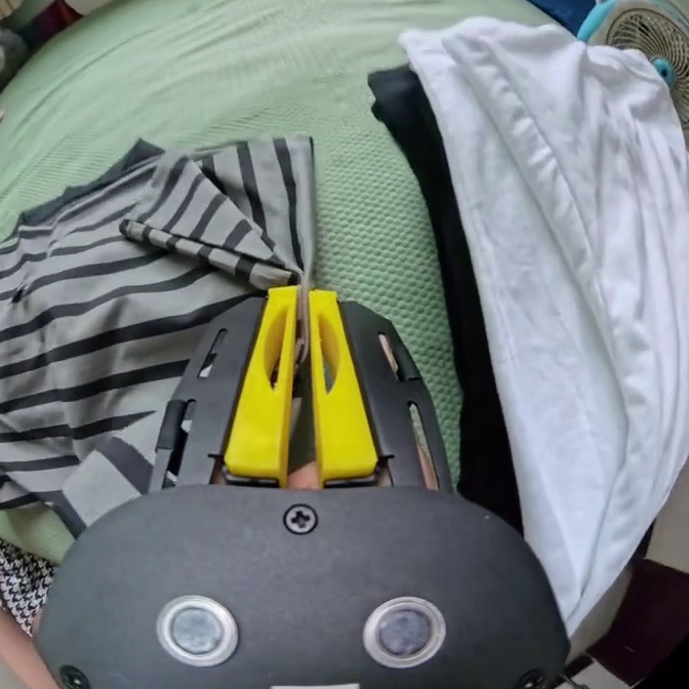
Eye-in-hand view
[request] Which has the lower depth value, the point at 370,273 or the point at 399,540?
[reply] point at 399,540
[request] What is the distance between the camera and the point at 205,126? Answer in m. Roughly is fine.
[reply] 0.22
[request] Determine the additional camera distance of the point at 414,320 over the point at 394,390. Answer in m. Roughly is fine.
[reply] 0.13
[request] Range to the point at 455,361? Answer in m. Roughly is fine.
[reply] 0.21
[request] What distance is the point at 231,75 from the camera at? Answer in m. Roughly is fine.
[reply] 0.24
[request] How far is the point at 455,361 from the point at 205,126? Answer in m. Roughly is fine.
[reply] 0.33
